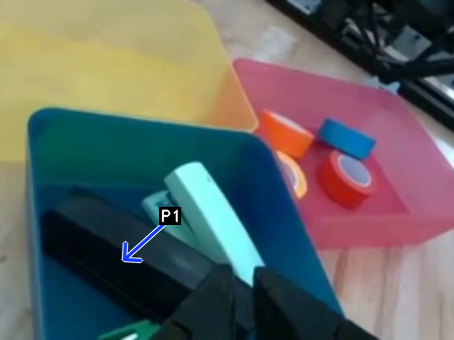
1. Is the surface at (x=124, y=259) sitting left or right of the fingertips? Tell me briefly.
Left, that's it.
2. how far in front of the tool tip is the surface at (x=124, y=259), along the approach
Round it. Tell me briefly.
0.14 m forward.
